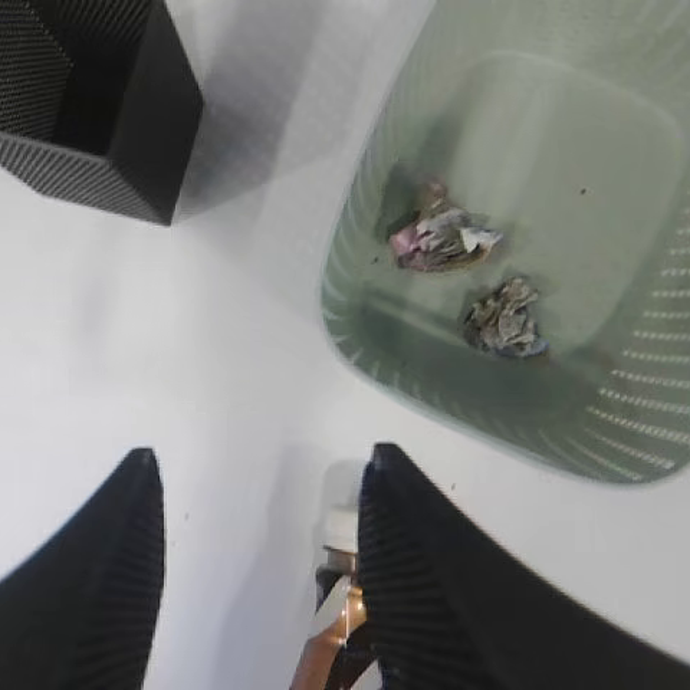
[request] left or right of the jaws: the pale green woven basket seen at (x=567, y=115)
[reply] Right.
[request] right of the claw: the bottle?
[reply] Yes.
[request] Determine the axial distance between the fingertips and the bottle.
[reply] 10.6 cm.
